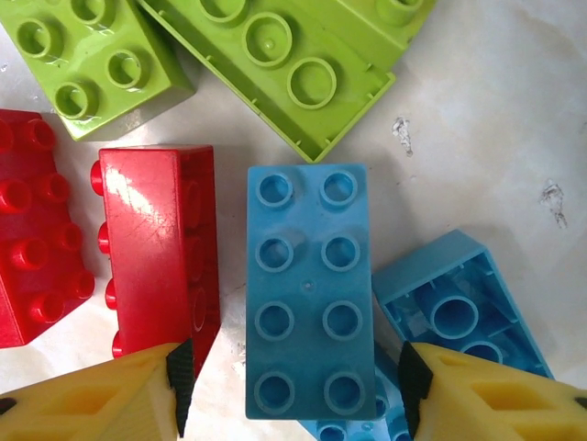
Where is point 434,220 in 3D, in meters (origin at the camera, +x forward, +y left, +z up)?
(0.115, -0.045, 0.001)

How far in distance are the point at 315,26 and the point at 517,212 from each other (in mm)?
83

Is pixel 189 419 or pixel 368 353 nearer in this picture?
pixel 368 353

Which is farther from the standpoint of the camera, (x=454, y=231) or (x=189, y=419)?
(x=189, y=419)

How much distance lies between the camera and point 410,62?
0.105 metres

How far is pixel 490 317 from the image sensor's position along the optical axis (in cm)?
10.6

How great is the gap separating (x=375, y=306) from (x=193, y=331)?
6.0 cm

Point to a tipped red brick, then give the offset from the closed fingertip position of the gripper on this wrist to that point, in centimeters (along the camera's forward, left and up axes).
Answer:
[160, 248], offset (-0.3, 3.4, 2.9)

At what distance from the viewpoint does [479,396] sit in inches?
2.69

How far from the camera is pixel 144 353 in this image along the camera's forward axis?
0.083 metres

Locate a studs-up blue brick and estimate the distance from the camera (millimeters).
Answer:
(309,285), 89 millimeters

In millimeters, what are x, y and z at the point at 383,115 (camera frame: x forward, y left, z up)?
(109, -27, 33)

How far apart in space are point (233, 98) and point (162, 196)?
0.041 metres

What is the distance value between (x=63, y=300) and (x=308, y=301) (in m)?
0.076

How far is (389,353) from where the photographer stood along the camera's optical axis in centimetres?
12.6

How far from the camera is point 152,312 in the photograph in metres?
0.094

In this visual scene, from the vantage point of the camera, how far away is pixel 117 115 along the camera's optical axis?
3.74 inches

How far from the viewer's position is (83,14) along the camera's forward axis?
0.087m
